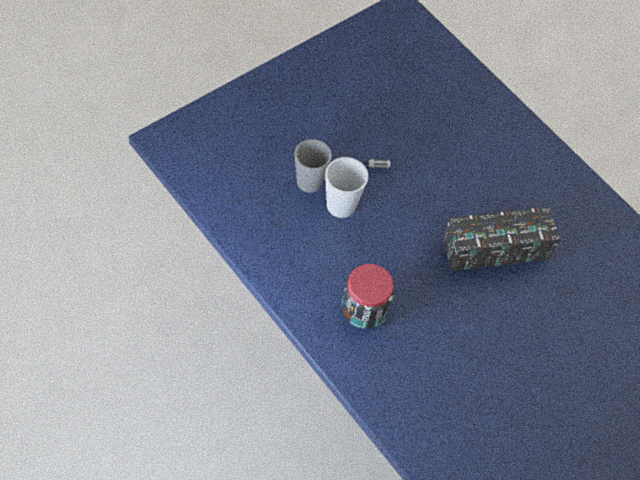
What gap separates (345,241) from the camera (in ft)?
6.620

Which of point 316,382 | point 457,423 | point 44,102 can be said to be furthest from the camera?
point 44,102

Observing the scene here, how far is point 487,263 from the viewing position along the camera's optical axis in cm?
200.1

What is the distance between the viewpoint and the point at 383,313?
74.41 inches

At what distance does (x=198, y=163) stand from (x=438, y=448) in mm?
711

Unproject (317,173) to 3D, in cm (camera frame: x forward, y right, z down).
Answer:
(200.0, -0.5, -12.3)

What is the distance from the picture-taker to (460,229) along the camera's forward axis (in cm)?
196.2

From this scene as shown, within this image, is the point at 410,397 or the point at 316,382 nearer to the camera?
the point at 410,397

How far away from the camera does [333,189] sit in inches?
77.02

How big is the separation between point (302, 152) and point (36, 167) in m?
1.150

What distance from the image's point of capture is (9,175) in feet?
9.503

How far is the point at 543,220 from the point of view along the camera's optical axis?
1987 millimetres

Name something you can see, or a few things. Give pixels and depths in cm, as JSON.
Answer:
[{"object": "jar", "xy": [367, 296], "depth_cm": 185.1}, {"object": "box", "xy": [500, 238], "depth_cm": 195.9}]

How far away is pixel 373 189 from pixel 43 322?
103.9 centimetres

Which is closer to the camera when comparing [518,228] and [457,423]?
[457,423]

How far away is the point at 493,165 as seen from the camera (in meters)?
2.135

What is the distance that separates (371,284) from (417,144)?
0.403m

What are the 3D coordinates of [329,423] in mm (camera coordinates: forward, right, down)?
(2609, 23, 444)
